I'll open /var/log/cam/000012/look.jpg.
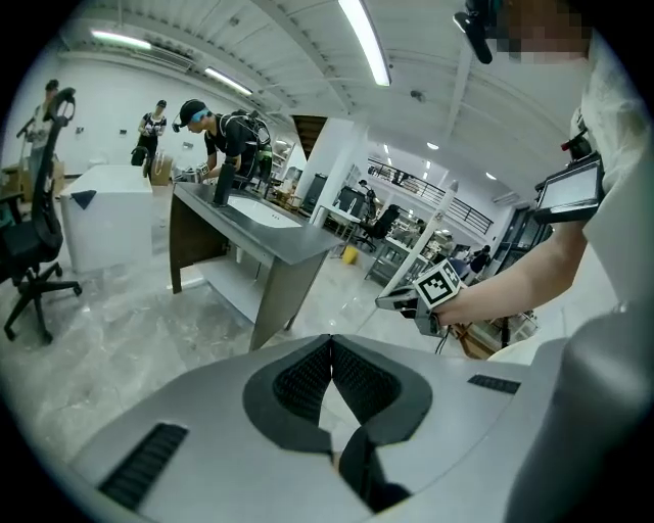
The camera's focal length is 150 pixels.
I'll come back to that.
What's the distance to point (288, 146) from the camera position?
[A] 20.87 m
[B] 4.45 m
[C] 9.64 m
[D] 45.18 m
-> B
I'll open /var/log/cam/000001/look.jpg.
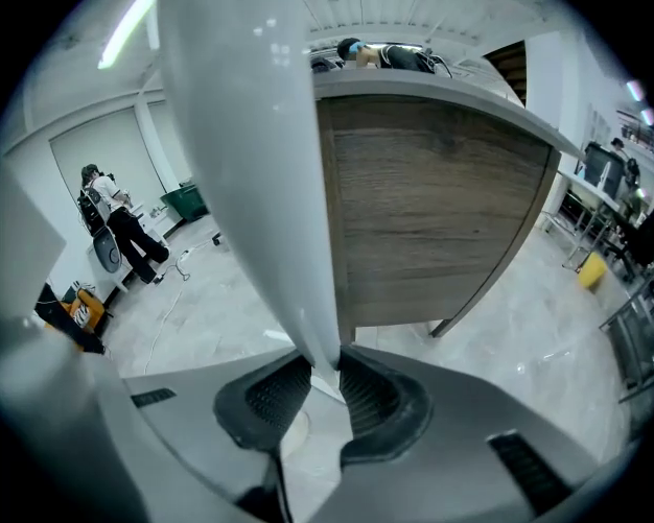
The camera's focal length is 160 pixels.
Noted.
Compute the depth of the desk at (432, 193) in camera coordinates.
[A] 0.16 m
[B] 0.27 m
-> A
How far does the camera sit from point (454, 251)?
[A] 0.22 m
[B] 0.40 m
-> A
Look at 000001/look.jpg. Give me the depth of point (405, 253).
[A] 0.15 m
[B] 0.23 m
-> B
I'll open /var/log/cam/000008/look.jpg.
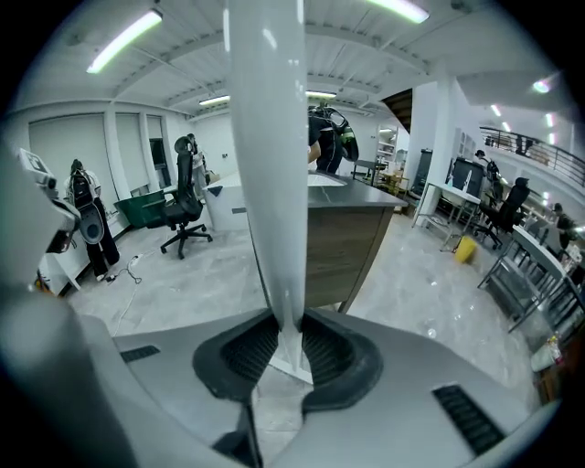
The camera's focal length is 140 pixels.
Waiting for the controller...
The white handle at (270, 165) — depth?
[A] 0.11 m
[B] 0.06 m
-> B
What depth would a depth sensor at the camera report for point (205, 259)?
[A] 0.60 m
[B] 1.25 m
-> B
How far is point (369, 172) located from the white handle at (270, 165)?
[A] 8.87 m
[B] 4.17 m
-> B
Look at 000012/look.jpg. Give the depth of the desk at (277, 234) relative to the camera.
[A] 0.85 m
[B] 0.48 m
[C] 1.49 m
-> B
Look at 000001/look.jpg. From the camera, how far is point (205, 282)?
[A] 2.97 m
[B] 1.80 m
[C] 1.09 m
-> C
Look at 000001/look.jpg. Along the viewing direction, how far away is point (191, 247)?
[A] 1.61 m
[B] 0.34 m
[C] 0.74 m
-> A
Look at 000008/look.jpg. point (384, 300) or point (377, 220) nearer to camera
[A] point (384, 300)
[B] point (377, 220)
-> B
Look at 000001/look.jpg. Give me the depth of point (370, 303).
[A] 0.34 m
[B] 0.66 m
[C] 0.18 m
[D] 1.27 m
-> A
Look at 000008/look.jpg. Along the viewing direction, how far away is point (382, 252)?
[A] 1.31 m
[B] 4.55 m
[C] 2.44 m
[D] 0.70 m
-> A
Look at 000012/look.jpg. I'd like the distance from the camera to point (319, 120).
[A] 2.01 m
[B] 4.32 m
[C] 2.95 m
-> C
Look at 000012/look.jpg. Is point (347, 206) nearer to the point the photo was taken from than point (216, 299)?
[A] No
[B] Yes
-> A
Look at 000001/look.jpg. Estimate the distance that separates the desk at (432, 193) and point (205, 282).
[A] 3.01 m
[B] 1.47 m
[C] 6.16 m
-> B
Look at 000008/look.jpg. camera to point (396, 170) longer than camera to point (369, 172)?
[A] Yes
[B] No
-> B
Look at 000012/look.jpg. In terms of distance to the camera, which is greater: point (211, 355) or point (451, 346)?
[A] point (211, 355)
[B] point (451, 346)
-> B
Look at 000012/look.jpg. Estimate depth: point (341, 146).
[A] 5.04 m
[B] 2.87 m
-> B
